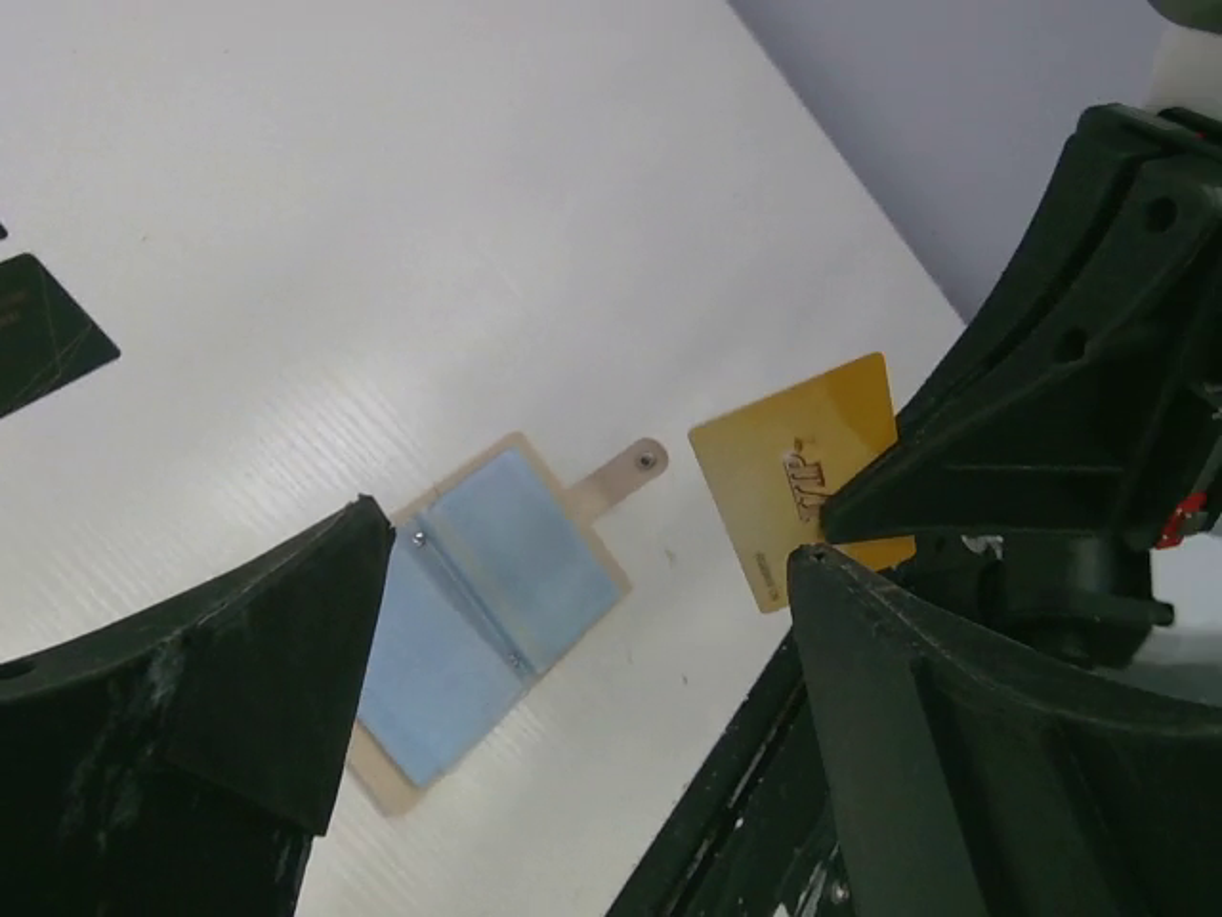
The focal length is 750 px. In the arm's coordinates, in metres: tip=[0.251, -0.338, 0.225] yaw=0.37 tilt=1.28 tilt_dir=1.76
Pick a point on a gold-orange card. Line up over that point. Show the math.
Gold-orange card: at (774, 457)
Spot straight below the gripper: (356, 659)
Gap right in the picture ≈ 0.067 m
Gap up in the picture ≈ 0.040 m
Picture right, in the arm's axes = (cos(yaw), sin(yaw)) = (cos(0.37), sin(0.37)) = (0.932, 0.362)
Picture up, in the arm's axes = (-sin(yaw), cos(yaw)) = (-0.362, 0.932)
Move = gap right * picture right + gap up * picture up = 0.067 * (0.932, 0.362) + 0.040 * (-0.362, 0.932) = (0.048, 0.062) m
New position = tip + move = (0.251, -0.338) + (0.048, 0.062) = (0.299, -0.276) m
Length of the move = sqrt(0.048^2 + 0.062^2) = 0.078 m
Lined up to begin with (within 0.02 m)? 0.078 >= 0.02, so no
